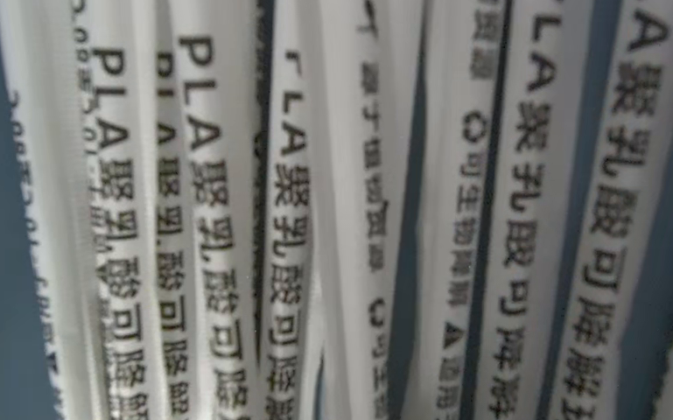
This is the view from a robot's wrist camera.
| depth of the spot at pixel x=452, y=12 | 8 cm |
| the spot at pixel x=418, y=233 depth estimate | 9 cm |
| camera-to-spot at pixel x=576, y=136 distance | 8 cm |
| sensor-to-spot at pixel x=325, y=232 distance | 9 cm |
| depth reading for the spot at pixel x=408, y=350 | 9 cm |
| 3D distance between the spot at pixel x=408, y=350 and the spot at pixel x=453, y=22 | 5 cm |
